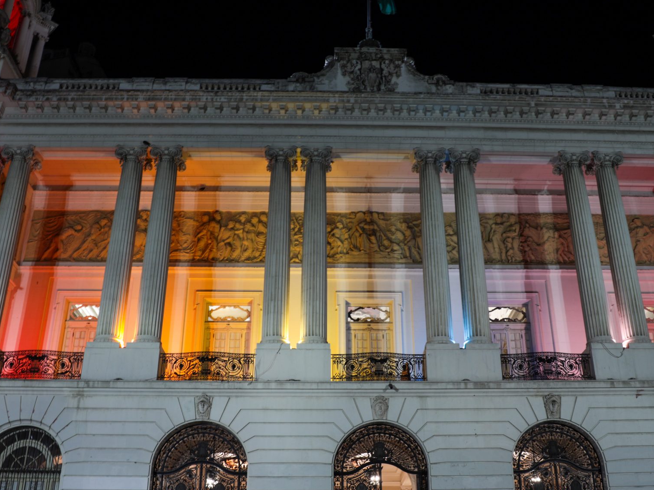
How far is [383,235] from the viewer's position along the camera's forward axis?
72.6ft

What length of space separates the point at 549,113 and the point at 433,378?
844 centimetres

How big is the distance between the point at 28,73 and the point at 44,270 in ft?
21.5

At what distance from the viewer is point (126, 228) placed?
60.6 feet

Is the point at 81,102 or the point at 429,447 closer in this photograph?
the point at 429,447

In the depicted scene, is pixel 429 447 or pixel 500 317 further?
pixel 500 317

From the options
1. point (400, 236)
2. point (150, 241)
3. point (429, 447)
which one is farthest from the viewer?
point (400, 236)

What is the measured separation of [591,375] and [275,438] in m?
7.38

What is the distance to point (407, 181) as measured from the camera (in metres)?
22.3

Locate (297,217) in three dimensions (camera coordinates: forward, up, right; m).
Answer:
(21.88, 0.80, -0.86)

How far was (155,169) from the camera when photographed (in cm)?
2030

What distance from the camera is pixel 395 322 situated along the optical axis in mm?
21101

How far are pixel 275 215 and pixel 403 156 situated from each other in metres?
4.01

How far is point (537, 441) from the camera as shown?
1597 centimetres

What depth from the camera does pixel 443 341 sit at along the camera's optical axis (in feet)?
55.1

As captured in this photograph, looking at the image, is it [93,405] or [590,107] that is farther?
[590,107]

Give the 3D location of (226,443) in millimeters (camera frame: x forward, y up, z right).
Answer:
(15886, -4316, -2176)

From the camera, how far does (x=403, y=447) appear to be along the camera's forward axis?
52.0 ft

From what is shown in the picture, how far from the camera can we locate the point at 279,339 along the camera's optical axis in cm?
1683

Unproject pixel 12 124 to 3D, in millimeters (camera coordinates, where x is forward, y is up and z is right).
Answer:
(19903, 3165, -8314)

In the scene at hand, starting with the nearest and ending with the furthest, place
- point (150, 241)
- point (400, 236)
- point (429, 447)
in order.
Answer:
1. point (429, 447)
2. point (150, 241)
3. point (400, 236)

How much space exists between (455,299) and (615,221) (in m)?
5.17

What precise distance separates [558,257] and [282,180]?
8.69m
